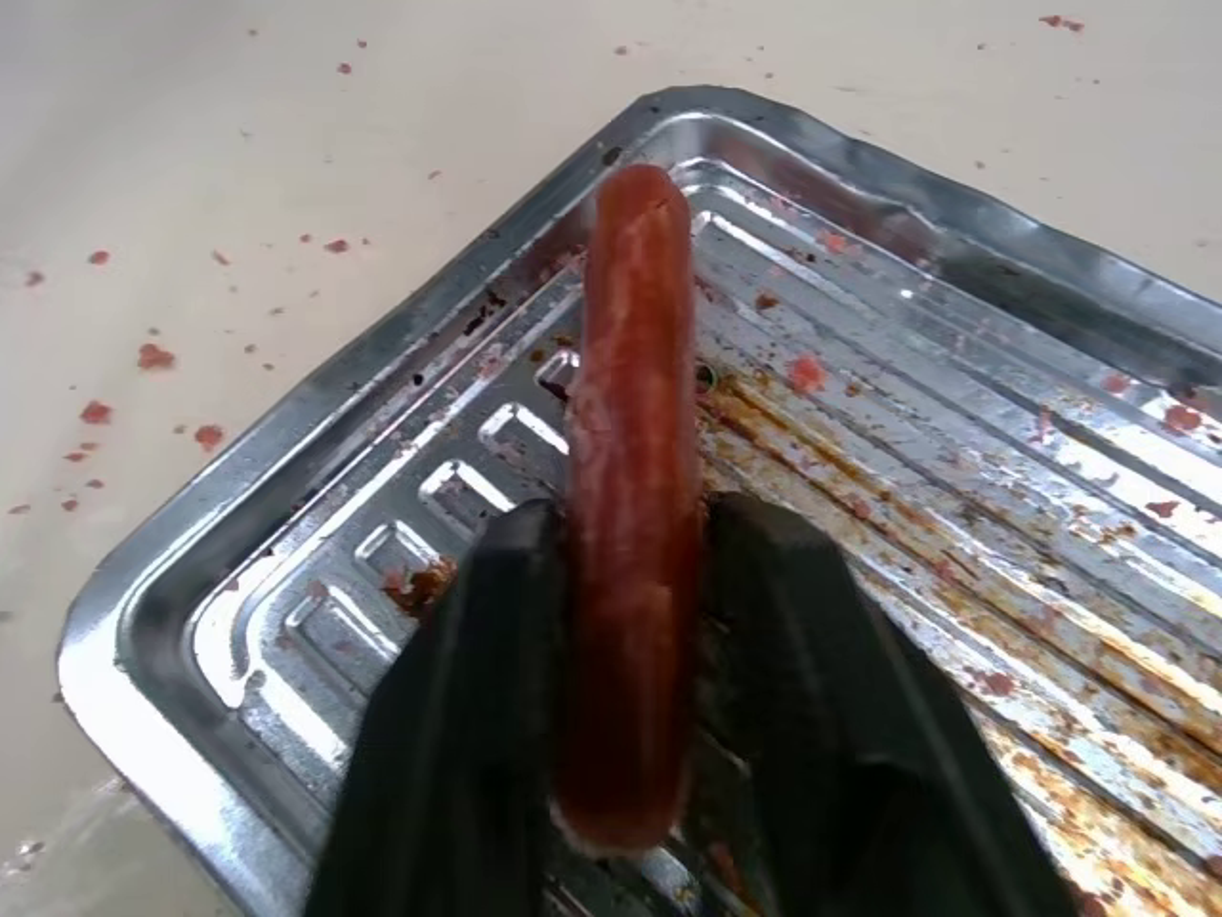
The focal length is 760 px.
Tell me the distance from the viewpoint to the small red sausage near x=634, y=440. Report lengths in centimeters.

9.0 cm or so.

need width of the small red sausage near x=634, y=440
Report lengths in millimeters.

That'd be about 17 mm.

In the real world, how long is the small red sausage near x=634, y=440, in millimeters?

91 mm end to end.

